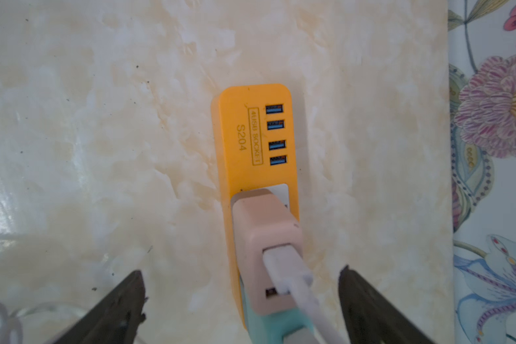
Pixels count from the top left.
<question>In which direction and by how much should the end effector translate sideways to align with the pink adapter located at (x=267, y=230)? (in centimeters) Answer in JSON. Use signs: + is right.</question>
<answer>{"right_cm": 1.1}</answer>
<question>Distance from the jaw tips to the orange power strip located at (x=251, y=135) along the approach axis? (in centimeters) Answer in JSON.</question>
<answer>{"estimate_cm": 6.8}</answer>
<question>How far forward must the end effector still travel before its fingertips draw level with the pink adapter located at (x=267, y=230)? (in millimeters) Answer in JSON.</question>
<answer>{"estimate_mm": 14}</answer>
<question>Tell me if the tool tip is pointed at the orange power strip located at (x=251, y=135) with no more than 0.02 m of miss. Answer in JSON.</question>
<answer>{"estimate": false}</answer>
